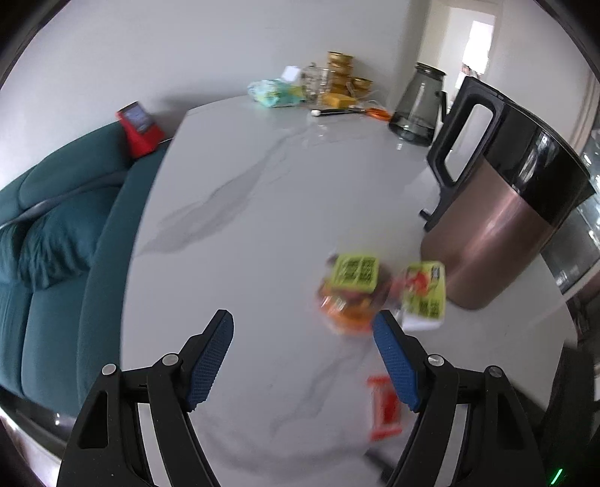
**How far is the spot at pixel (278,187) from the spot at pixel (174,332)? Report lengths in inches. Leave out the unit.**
9.7

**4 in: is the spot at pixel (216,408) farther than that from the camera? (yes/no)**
Yes

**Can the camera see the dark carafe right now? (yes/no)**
Yes

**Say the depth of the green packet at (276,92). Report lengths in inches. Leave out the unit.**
21.2

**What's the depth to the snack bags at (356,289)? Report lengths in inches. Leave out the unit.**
6.8

